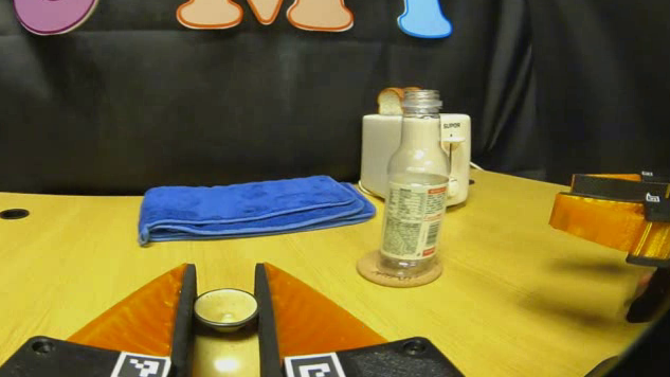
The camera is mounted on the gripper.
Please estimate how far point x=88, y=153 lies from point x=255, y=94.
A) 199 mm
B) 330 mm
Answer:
B)
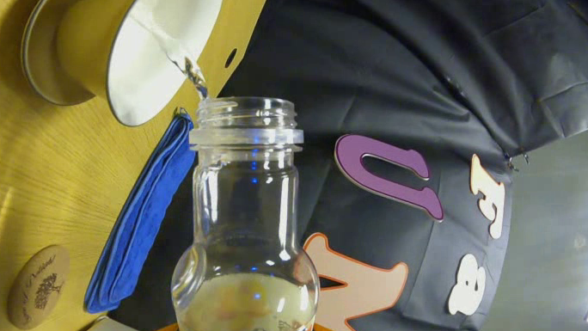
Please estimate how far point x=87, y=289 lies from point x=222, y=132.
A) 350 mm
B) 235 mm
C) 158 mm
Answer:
A)
